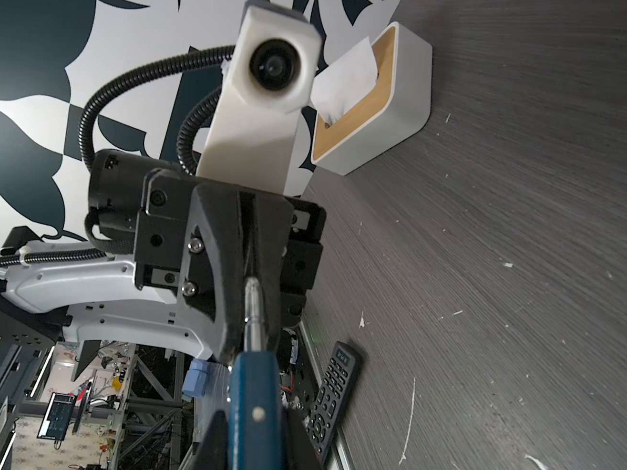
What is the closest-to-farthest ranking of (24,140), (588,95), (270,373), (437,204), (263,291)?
1. (270,373)
2. (263,291)
3. (588,95)
4. (437,204)
5. (24,140)

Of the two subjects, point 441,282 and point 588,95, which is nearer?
point 588,95

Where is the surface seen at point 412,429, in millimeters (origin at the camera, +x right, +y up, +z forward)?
(92, -177, 328)

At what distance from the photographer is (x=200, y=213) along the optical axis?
135 mm

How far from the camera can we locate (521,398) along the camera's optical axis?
0.869 ft

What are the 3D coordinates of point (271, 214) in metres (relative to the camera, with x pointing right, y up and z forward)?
(-0.021, 0.009, 0.147)

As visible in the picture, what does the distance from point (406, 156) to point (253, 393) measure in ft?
1.347

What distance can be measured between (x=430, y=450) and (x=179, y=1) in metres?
0.660

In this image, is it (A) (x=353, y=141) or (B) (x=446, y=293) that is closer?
(B) (x=446, y=293)

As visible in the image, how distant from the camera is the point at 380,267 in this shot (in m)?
0.426

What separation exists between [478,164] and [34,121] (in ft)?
2.260

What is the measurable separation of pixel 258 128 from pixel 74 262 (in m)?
0.261

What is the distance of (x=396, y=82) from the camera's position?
1.310ft

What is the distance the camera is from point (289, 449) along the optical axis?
7.3 centimetres

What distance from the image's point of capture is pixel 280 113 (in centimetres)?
15.0

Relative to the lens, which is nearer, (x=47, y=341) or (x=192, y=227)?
(x=192, y=227)

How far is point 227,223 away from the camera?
12.8 centimetres

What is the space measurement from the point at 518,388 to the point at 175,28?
0.633 metres

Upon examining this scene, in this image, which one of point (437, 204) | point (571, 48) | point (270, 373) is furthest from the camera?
point (437, 204)

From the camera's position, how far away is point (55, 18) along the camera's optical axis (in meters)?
0.450

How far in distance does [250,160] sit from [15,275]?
30.2 centimetres

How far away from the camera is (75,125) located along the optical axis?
20.80 inches

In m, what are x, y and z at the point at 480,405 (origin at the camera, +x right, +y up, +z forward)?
(0.132, -0.130, 0.286)
